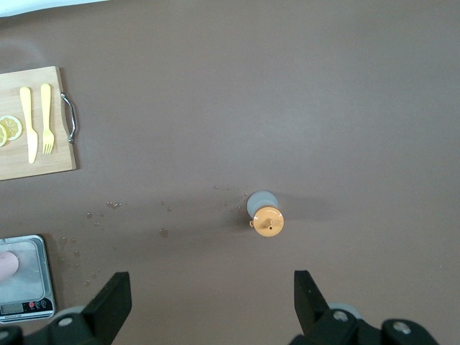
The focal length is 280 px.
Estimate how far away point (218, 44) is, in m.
0.626
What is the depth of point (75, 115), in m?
0.646
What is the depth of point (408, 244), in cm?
63.3
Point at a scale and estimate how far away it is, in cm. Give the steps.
Location: (26, 292)
Edges: (17, 237), (28, 320)
Span in pixels = sqrt((28 - 17)^2 + (320 - 237)^2) = 84 px
Actual span ≈ 20.1 cm
Depth = focal length * actual span / span in pixels = 280 * 20.1 / 84 = 67.0 cm
